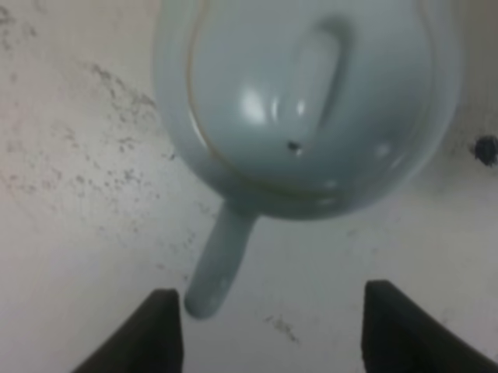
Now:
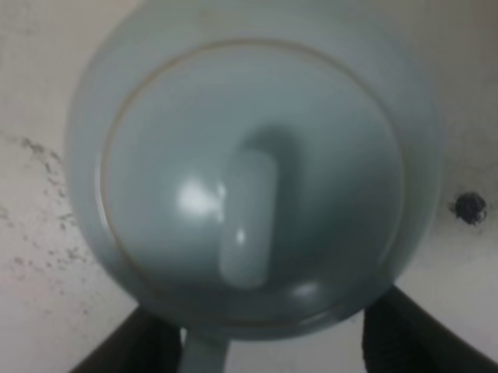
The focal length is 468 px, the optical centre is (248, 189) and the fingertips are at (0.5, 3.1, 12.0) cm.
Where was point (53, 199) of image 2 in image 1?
[115, 123]
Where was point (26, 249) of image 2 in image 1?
[88, 168]
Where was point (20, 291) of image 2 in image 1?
[79, 207]
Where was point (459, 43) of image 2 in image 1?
out of view
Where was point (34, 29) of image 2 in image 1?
out of view
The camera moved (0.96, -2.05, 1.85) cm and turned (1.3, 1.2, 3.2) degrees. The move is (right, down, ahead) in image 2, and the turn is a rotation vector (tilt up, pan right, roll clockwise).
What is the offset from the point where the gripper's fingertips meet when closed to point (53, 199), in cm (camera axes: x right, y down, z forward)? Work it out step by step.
In image 1: (115, 123)
Lens distortion: small
Corrected for the turn = (115, 123) rotated by (-1.3, -1.2, -3.2) degrees = (102, 141)
Disparity in y = 141 - 199 = -58 px
Pixels from centre = 141 - 189 = -48 px
Depth = (focal length * move down - pixels from centre * move ahead) / disparity = (468 * (-2.05) - (-48) * 1.85) / (-58) = (-959.4 - (-88.8)) / (-58) = -870.6 / (-58) = 15.0 cm
Right of the camera = (x - centre x) * depth / focal length = (53 - 248) * 15.0 / 468 = -6.2 cm
Down from the camera = (y - centre y) * depth / focal length = (199 - 189) * 15.0 / 468 = 0.3 cm
Offset = (right, down, depth) - fingertips = (-6.2, 0.3, 15.0) - (0.5, 3.1, 12.0) = (-6.7, -2.8, 3.0) cm
Between the fingers? no
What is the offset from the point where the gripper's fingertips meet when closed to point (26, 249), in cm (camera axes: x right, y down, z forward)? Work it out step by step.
In image 1: (88, 168)
Lens distortion: small
Corrected for the turn = (88, 168) rotated by (-1.3, -1.2, -3.2) degrees = (76, 188)
Disparity in y = 188 - 249 = -61 px
Pixels from centre = 188 - 189 = -1 px
Depth = (focal length * move down - pixels from centre * move ahead) / disparity = (468 * (-2.05) - (-1) * 1.85) / (-61) = (-959.4 - (-1.85)) / (-61) = -957.55 / (-61) = 15.7 cm
Right of the camera = (x - centre x) * depth / focal length = (26 - 248) * 15.7 / 468 = -7.4 cm
Down from the camera = (y - centre y) * depth / focal length = (249 - 189) * 15.7 / 468 = 2.0 cm
Offset = (right, down, depth) - fingertips = (-7.4, 2.0, 15.7) - (0.5, 3.1, 12.0) = (-7.9, -1.1, 3.7) cm
Between the fingers? no
